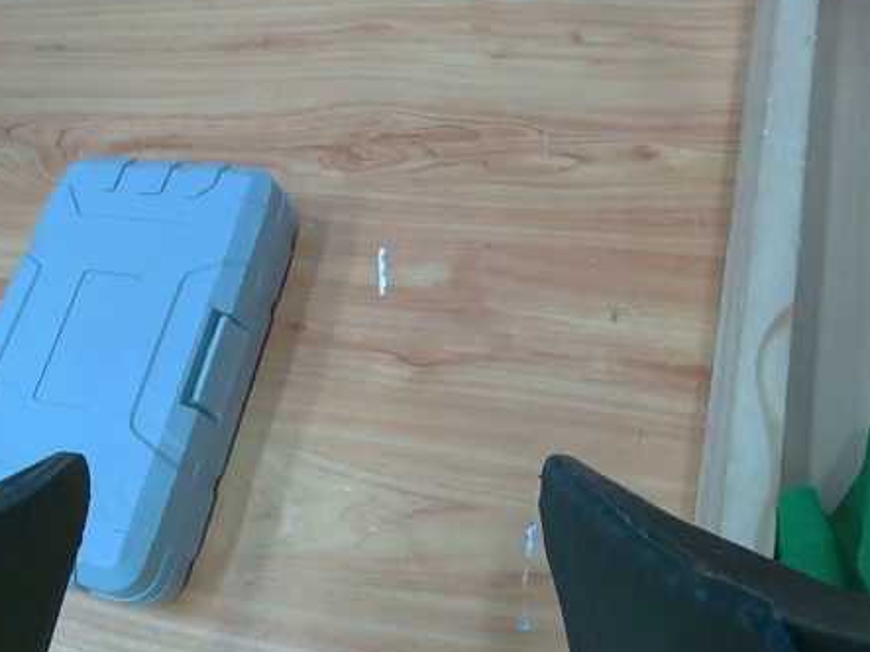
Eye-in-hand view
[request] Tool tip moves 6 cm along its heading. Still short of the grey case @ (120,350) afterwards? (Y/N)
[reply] Y
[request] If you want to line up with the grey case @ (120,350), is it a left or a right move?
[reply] left
